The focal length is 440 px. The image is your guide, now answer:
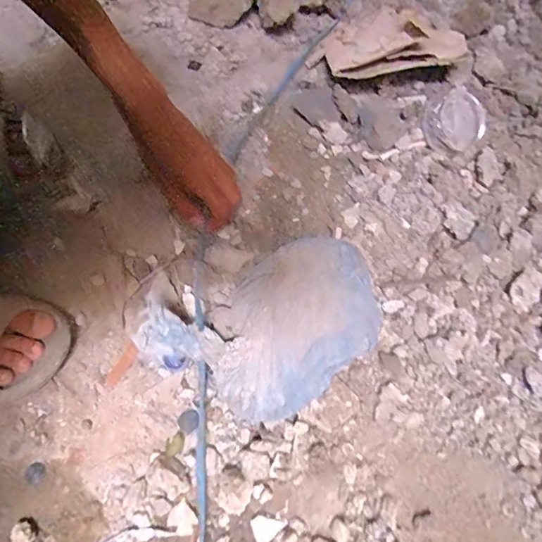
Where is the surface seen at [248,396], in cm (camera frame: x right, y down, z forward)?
(-2.3, 12.9, 45.5)

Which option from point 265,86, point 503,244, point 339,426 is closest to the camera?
point 339,426

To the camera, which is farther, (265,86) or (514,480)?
(265,86)

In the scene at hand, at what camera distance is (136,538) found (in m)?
0.470

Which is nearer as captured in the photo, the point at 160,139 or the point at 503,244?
the point at 160,139

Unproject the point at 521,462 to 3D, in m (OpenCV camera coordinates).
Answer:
(0.259, 0.198, 0.458)

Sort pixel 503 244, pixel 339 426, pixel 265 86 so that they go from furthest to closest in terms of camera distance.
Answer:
pixel 265 86
pixel 503 244
pixel 339 426

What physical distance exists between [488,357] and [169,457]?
1.238 ft

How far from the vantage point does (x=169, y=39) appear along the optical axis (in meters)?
0.727

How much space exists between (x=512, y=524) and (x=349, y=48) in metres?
0.624

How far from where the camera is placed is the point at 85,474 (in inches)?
19.43

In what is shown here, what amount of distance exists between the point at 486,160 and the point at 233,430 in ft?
1.635

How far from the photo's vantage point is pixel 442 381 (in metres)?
0.483

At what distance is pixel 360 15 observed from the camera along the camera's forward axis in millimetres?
719

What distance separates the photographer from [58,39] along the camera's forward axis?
77.8cm

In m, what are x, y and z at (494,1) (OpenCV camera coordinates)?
(0.385, -0.465, 0.764)

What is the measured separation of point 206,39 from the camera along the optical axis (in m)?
0.724

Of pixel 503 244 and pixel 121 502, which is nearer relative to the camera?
pixel 121 502

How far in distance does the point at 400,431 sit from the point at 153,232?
39.5cm

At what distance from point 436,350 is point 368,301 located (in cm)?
11.5

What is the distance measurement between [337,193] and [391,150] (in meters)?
0.107

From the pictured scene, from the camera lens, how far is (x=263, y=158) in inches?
24.76

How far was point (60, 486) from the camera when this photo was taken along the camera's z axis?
19.32 inches
